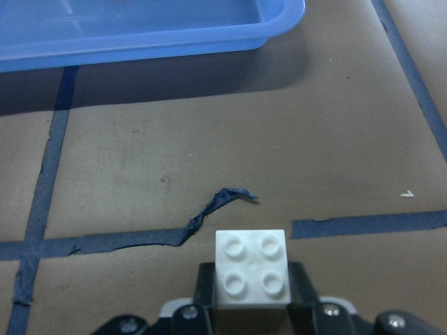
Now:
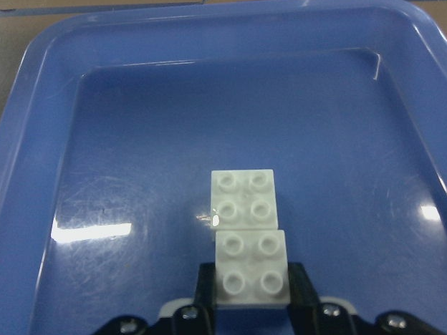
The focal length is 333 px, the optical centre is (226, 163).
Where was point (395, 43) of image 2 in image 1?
out of view
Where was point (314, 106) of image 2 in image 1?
out of view
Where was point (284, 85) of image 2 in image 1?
out of view
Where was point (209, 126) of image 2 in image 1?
out of view
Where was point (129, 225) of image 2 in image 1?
out of view
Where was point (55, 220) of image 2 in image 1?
out of view
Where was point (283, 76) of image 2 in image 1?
out of view
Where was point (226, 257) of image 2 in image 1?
moved
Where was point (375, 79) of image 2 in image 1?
out of view
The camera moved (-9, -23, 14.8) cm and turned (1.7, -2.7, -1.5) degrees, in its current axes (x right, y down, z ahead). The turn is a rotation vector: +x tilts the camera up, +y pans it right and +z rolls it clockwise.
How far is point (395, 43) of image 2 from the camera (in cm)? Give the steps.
Same point in image 1: out of view, so can't triangulate
Estimated depth ≈ 22.8 cm
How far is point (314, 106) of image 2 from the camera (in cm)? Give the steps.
Same point in image 1: out of view, so can't triangulate
Estimated depth ≈ 22.0 cm
